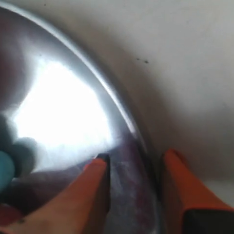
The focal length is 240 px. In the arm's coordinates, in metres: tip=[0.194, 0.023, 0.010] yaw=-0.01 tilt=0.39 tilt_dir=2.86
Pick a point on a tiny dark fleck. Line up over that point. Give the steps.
Tiny dark fleck: pixel (145, 61)
Spot straight below the gripper: (143, 161)
Offset right in the picture ≈ -0.006 m
Offset up in the picture ≈ 0.052 m
Picture right, in the arm's axes = (cos(yaw), sin(yaw)) = (cos(-0.01), sin(-0.01)) = (1.000, -0.010)
Picture up, in the arm's axes = (-sin(yaw), cos(yaw)) = (0.010, 1.000)
Move = offset right · picture right + offset up · picture up = -0.006 · (1.000, -0.010) + 0.052 · (0.010, 1.000) = (-0.005, 0.052) m
New position = tip + move = (0.194, 0.023) + (-0.005, 0.052) = (0.189, 0.075) m
Distance to move = √((-0.005)² + 0.052²) = 0.052 m
Already lined up (within 0.02 m)? 0.052 ≥ 0.02, so no
